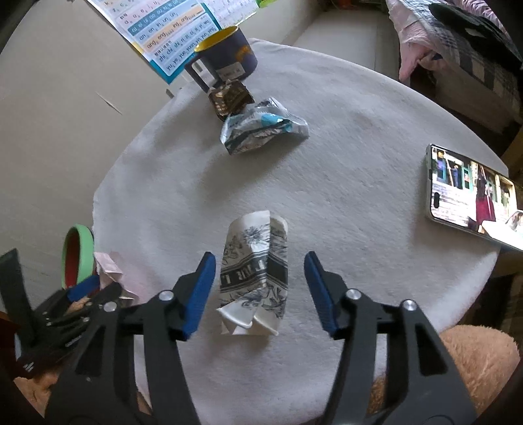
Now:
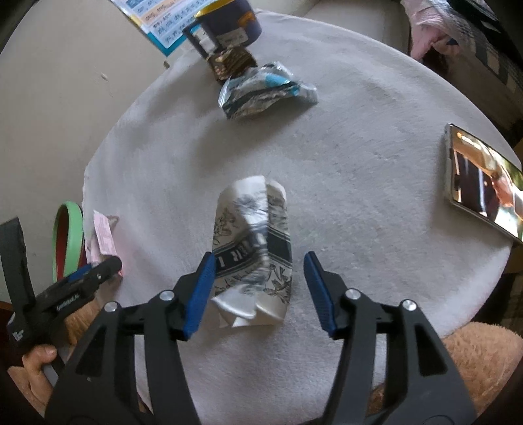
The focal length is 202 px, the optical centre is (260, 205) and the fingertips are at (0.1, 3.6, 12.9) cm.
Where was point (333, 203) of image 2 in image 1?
[323, 228]
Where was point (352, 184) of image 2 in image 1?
[340, 210]
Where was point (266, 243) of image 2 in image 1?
[266, 268]
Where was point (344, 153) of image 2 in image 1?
[333, 183]
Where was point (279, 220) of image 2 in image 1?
[280, 249]
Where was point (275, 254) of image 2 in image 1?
[273, 276]
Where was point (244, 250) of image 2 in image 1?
[247, 271]
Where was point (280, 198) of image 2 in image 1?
[282, 230]
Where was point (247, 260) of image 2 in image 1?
[249, 280]
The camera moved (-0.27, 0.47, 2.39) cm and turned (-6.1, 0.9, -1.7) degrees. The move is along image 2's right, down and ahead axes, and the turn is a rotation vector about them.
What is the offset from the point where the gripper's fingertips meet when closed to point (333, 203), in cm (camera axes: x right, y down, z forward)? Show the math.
Match in image 1: (323, 228)
Lens distortion: small
Corrected for the turn = (323, 228) rotated by (6.1, -0.9, 1.7) degrees = (319, 208)
Parallax in x = 319 − 333 = -14 px
Pixels from centre = 319 − 260 = 59 px
Depth = (focal length × move right − pixels from centre × move ahead) ÷ parallax = (202 × (-0.27) − 59 × 2.39) ÷ (-14) = (-54.54 − 141.01) ÷ (-14) = -195.55 ÷ (-14) = 14.0 cm
Right of the camera ≈ 5.3 cm
Down from the camera ≈ -0.2 cm
From the fingertips = (right, down, depth) − fingertips = (5.3, -0.2, 14.0) − (0.1, 3.6, 12.9) = (5.2, -3.8, 1.1) cm
Between the fingers? no
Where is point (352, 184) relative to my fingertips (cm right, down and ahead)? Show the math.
Match in image 1: (340, 210)
Lens distortion: too large to triangulate
Estimated depth ≈ 13.3 cm
Right of the camera ≈ 6.5 cm
Down from the camera ≈ -1.5 cm
From the fingertips = (right, down, depth) − fingertips = (6.5, -1.5, 13.3) − (0.1, 3.6, 12.9) = (6.4, -5.1, 0.4) cm
Between the fingers? no
